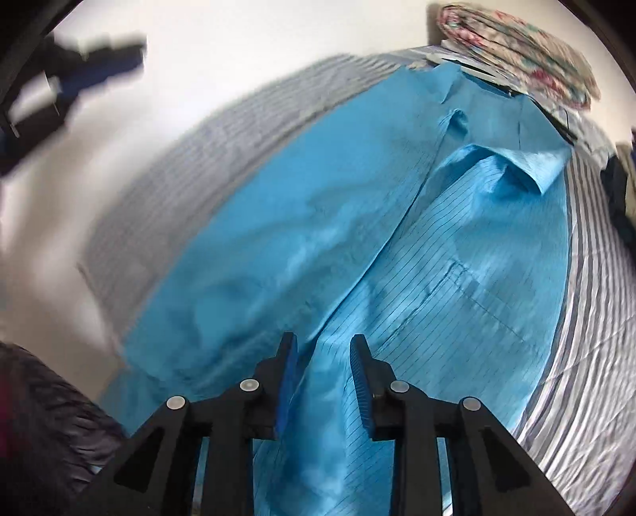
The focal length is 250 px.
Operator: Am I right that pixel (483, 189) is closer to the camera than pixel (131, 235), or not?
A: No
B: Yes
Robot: B
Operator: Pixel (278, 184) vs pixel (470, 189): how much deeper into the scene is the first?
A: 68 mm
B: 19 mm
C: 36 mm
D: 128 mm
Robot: C
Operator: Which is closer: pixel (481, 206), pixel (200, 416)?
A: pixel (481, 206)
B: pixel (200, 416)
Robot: B
